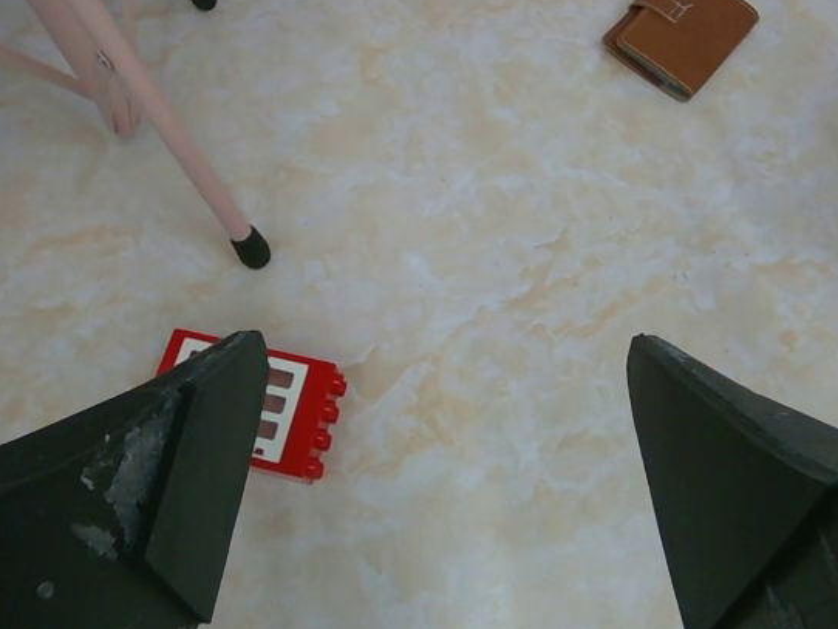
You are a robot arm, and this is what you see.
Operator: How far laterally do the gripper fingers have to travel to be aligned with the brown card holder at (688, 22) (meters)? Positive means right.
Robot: +0.185
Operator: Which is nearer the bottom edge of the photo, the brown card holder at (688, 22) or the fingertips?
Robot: the fingertips
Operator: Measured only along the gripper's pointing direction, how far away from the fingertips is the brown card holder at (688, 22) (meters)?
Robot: 0.384
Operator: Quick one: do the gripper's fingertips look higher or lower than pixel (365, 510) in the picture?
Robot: higher
